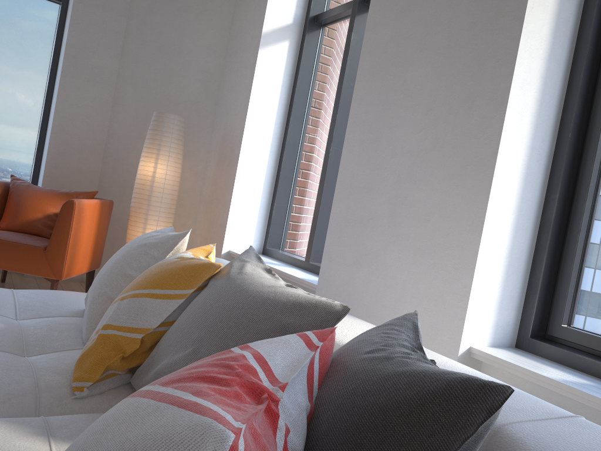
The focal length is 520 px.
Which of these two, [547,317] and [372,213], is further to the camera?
[372,213]

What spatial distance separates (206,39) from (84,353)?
3.63 meters

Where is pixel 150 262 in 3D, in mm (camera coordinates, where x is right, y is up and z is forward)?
(-523, -128, 1816)

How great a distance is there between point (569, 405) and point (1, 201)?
151 inches

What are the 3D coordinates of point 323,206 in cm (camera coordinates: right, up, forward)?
(16, 13, 354)

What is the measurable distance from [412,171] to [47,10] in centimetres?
405

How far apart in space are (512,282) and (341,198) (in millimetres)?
986

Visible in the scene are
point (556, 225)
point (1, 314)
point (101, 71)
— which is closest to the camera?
point (1, 314)

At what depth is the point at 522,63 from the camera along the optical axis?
1.97 m

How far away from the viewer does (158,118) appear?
13.2ft

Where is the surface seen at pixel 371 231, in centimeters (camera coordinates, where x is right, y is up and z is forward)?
(34, -3, 251)

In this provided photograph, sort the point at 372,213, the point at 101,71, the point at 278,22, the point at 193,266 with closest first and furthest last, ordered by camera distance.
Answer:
the point at 193,266 → the point at 372,213 → the point at 278,22 → the point at 101,71

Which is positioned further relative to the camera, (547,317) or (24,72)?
(24,72)

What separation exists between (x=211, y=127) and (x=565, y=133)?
3011 millimetres

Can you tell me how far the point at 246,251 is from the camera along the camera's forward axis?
152cm

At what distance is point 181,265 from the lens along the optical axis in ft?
4.84

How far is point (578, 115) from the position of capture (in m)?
2.11

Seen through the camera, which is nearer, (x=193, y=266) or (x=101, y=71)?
(x=193, y=266)

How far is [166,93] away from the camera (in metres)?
4.55

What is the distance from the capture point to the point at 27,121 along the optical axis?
15.6 feet

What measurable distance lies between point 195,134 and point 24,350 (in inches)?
121

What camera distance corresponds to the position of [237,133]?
400 centimetres

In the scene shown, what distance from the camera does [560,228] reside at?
7.00 feet
